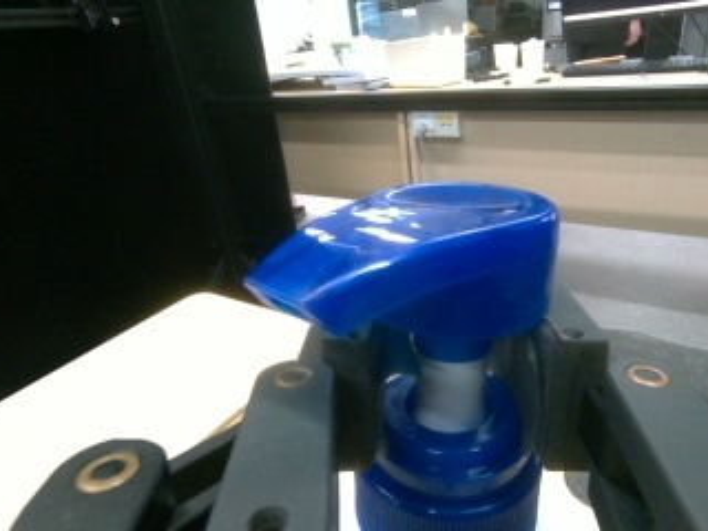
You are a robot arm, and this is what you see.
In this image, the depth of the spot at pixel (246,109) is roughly 135 centimeters.
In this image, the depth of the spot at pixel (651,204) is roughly 131 centimeters.
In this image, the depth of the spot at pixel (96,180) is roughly 132 centimeters.
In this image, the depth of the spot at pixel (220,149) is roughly 146 centimeters.
